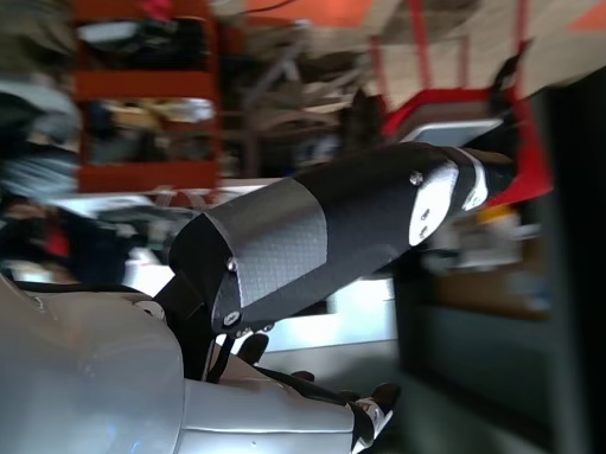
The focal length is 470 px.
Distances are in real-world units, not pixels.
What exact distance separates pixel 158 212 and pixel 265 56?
1048 mm

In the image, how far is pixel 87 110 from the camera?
1.395 meters

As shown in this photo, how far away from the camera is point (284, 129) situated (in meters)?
2.234

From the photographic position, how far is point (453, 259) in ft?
13.941

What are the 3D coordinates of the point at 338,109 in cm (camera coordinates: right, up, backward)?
(19.0, 62.8, -250.0)

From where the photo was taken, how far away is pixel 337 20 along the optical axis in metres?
1.928

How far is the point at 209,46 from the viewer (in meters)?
1.434

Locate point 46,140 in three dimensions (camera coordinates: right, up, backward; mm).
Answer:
(-839, 284, -1512)

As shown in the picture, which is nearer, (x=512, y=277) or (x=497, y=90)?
(x=497, y=90)

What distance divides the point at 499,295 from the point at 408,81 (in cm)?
202.1

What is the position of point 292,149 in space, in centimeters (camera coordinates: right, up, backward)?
(-5.3, 37.8, -229.1)

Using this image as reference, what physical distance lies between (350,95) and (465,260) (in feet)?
7.321

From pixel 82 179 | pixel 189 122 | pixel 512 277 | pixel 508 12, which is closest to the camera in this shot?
pixel 82 179

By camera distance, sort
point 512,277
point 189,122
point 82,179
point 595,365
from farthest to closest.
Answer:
point 512,277, point 595,365, point 189,122, point 82,179

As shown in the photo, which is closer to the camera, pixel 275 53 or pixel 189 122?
pixel 189 122

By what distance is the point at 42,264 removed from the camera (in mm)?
2569

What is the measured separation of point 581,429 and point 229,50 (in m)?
2.962

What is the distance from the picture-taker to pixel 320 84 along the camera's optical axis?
7.861 ft

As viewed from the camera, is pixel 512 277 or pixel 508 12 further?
pixel 512 277

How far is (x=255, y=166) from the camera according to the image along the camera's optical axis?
2.026 meters

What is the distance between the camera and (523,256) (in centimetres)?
346.3

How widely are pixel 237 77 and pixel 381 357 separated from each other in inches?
155.24

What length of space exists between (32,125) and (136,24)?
18.38 inches
